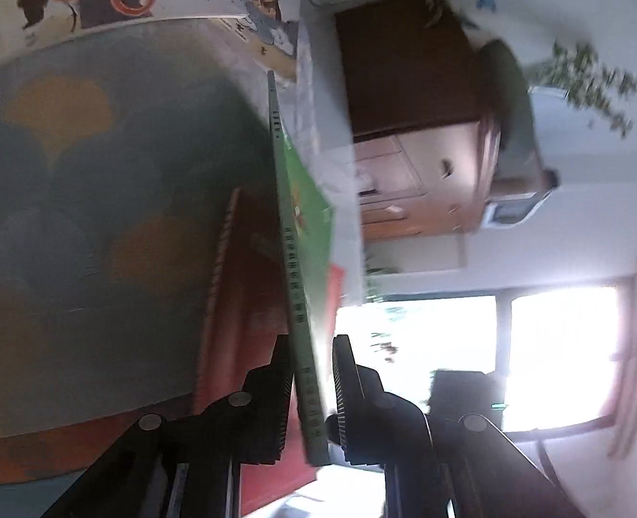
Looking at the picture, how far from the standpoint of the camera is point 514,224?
1173 millimetres

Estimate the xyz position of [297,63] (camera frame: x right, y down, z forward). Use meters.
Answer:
(-0.021, -0.210, 0.268)

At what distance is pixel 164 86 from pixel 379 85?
415 millimetres

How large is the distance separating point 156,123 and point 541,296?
6.194 ft

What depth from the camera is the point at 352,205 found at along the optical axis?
0.40 m

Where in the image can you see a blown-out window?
(507, 355)

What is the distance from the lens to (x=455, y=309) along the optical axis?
1.67 m

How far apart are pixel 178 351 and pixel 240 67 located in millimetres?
200

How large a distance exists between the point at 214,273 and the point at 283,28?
10.34 inches

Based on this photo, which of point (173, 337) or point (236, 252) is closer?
point (173, 337)

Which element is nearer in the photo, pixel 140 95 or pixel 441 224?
pixel 140 95

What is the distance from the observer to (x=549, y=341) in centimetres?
133.0

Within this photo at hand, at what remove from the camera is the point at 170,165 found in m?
0.14

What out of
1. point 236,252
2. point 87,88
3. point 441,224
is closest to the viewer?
point 87,88

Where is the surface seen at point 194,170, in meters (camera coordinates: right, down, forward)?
(-0.070, -0.051, 0.154)

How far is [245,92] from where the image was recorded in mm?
194

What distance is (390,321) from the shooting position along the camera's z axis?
1.87 m

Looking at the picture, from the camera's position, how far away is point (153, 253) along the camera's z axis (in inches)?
5.07
